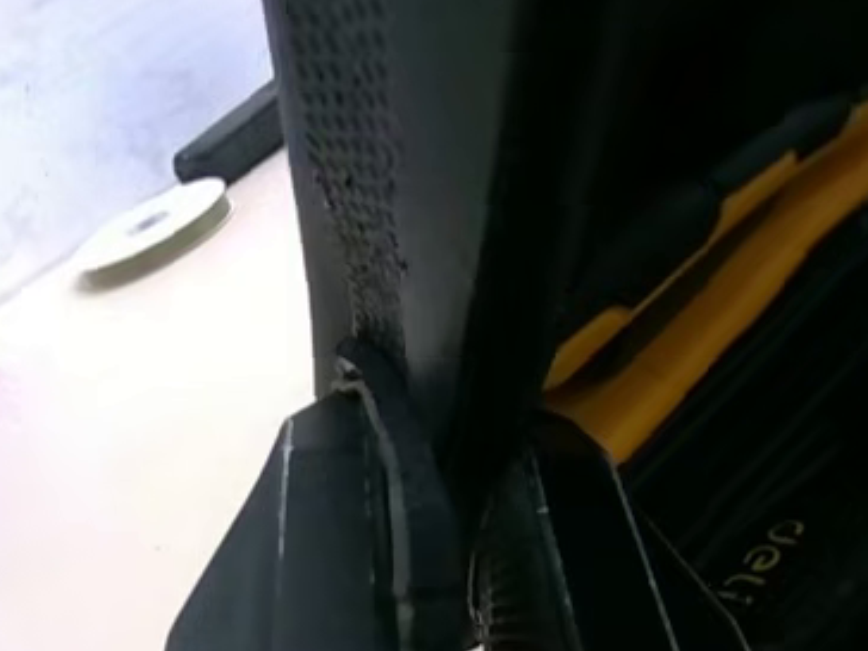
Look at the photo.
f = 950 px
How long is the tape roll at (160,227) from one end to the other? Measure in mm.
103 millimeters.

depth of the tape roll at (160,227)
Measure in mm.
575 millimeters.

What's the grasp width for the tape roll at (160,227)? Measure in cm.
3.7 centimeters.

